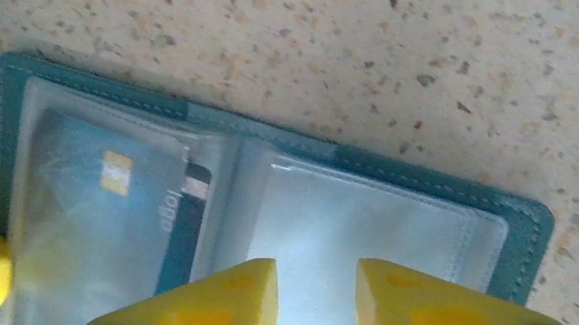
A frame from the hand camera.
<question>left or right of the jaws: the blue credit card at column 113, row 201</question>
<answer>Left, that's it.</answer>
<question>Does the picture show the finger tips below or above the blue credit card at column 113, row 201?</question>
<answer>In the picture, the finger tips are below the blue credit card at column 113, row 201.</answer>
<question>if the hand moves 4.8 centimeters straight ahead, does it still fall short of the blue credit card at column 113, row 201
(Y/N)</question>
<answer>N.</answer>
